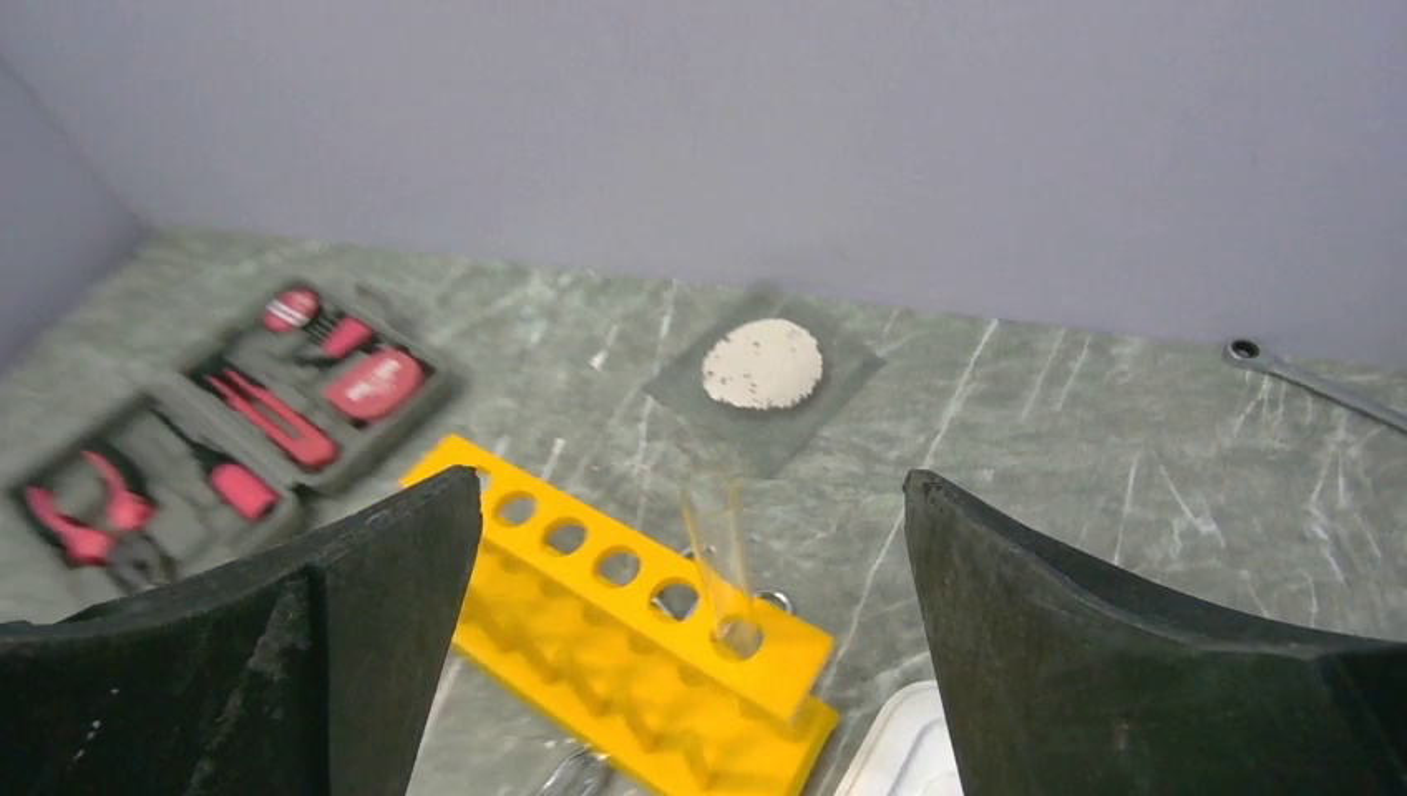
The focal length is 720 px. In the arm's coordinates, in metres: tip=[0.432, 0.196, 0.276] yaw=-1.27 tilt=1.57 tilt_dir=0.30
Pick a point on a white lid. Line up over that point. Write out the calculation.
White lid: pixel (906, 763)
Spot straight below the gripper: (759, 724)
Error right in the picture ≈ 0.064 m
Error up in the picture ≈ 0.002 m
Picture right, in the arm's axes = (cos(yaw), sin(yaw)) = (cos(-1.27), sin(-1.27)) = (0.296, -0.955)
Picture up, in the arm's axes = (-sin(yaw), cos(yaw)) = (0.955, 0.296)
Move = error right × picture right + error up × picture up = 0.064 × (0.296, -0.955) + 0.002 × (0.955, 0.296) = (0.021, -0.061) m
Target = tip + move = (0.432, 0.196) + (0.021, -0.061) = (0.453, 0.135) m
Length of the move = √(0.021² + (-0.061)²) = 0.065 m
Lined up already (within 0.02 m)? 0.065 ≥ 0.02, so no
